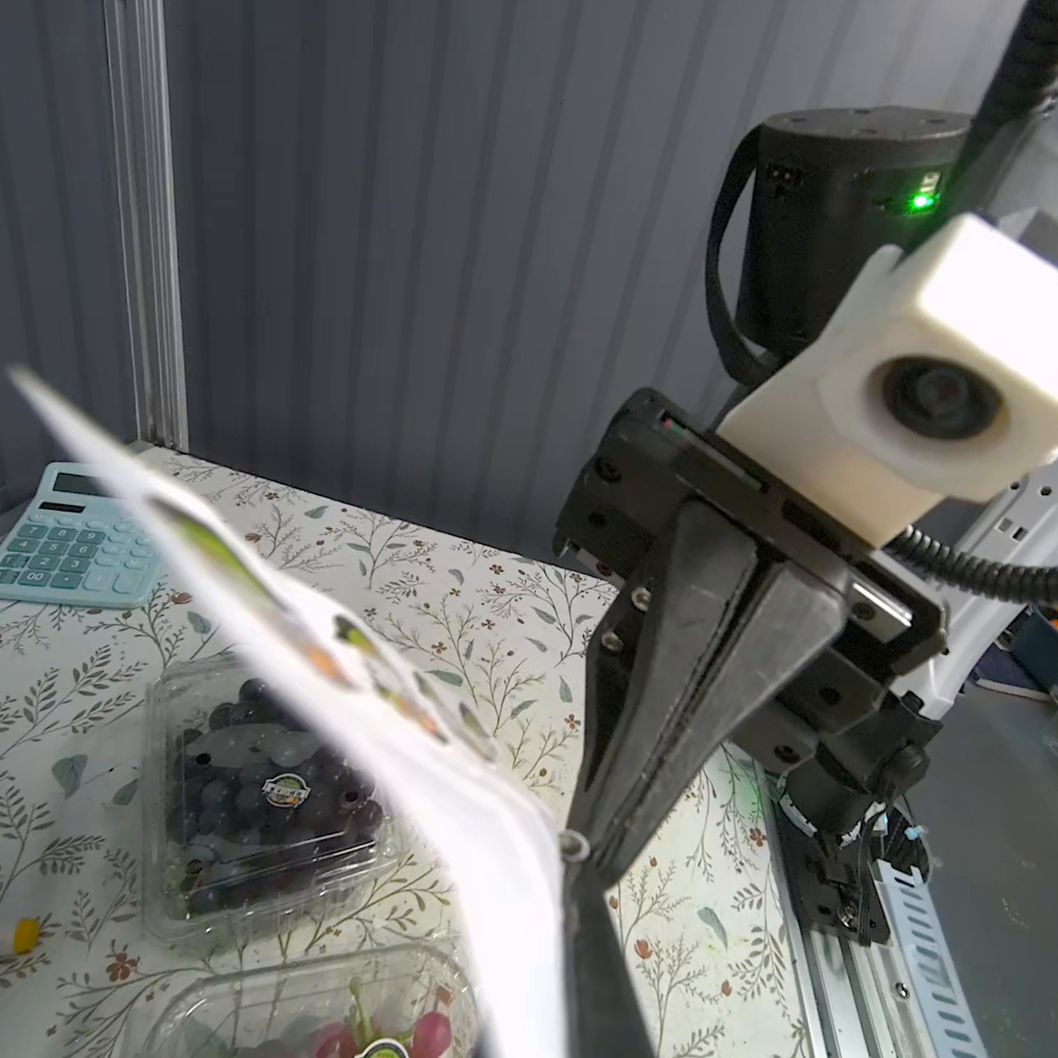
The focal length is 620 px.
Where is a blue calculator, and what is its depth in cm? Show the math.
Location: (77, 557)
Opposite edges: (19, 520), (147, 601)
Span in pixels = sqrt((147 - 19)^2 + (601 - 520)^2) = 151 px
Physical span: about 13.7 cm
Distance = focal length * physical span / span in pixels = 620 * 13.7 / 151 = 56.3 cm
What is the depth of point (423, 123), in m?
0.60
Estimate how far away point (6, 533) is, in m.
0.57
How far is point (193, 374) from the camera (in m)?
0.75
